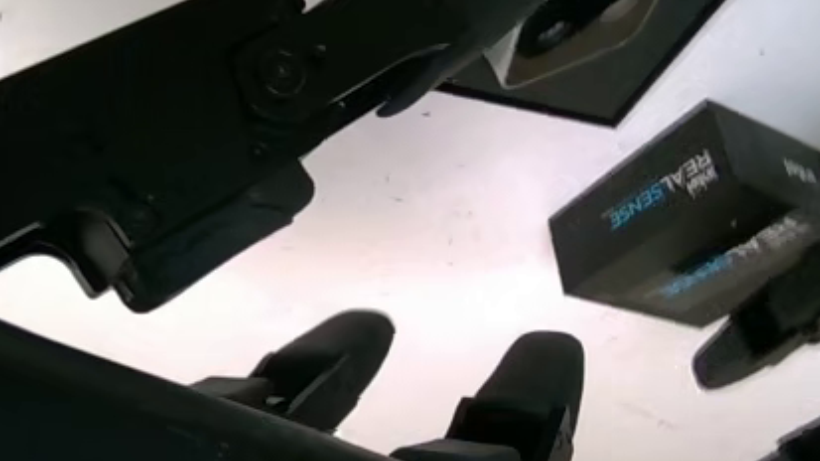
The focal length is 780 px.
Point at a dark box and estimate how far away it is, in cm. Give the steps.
Pixel: (717, 205)
Edge pixels: (583, 297), (807, 146)
Apparent size = sqrt((807 - 583)^2 + (297 - 146)^2) = 270 px
Actual size: about 10.1 cm
Distance = focal length * actual size / apparent size = 780 * 10.1 / 270 = 29.2 cm
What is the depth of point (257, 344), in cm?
43.8
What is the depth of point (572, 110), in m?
0.229
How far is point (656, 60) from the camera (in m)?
0.211
